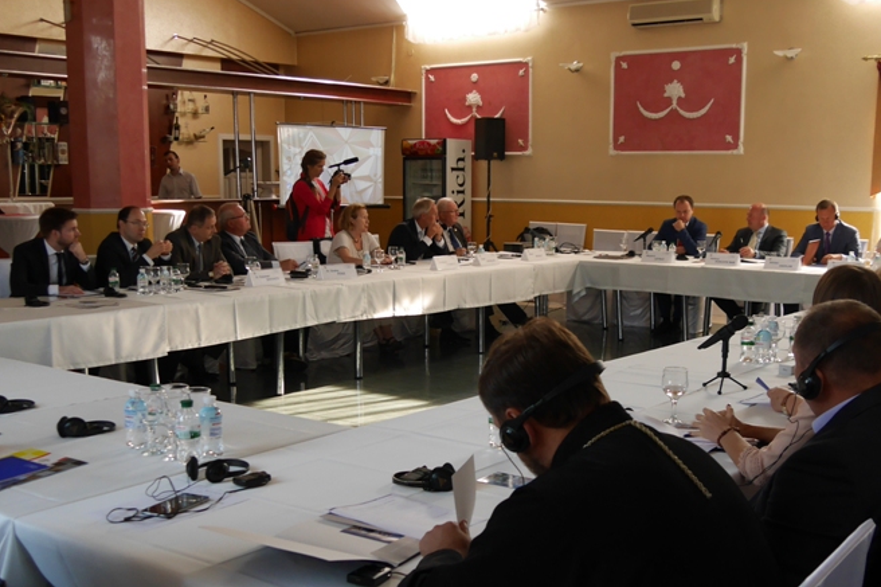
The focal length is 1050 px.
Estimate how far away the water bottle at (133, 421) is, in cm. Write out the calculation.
Opposite edges: (136, 388), (133, 448)
True size ~ 17.7 cm
Size in pixels = sqrt((136 - 133)**2 + (448 - 388)**2) = 60 px
Distance from the camera = focal length * true size / size in pixels = 1050 * 17.7 / 60 = 309.8 cm
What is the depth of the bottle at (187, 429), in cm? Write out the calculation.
Opposite edges: (187, 397), (187, 461)
True size ~ 17.9 cm
Size in pixels = 461 - 397 = 64 px
Distance from the camera = focal length * true size / size in pixels = 1050 * 17.9 / 64 = 293.7 cm
